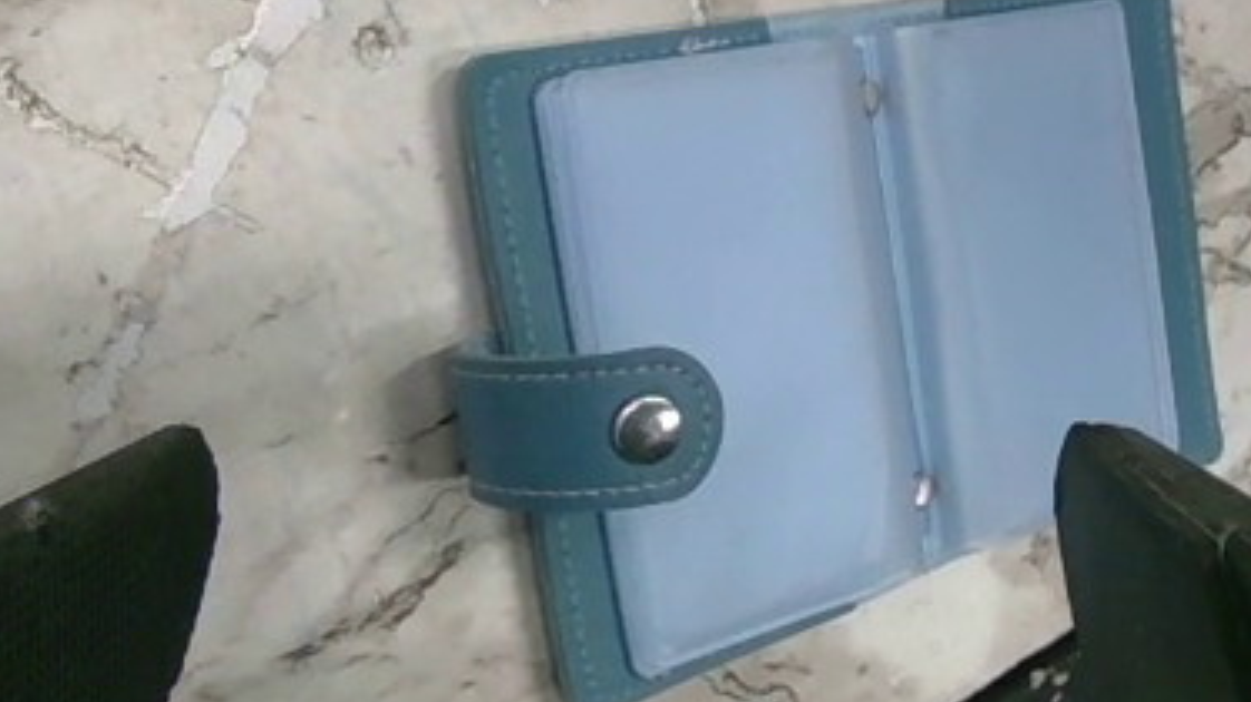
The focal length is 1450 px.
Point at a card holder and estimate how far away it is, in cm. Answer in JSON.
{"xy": [834, 222], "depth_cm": 24.3}
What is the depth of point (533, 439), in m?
0.197
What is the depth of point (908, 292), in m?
0.253
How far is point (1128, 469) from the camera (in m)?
0.130
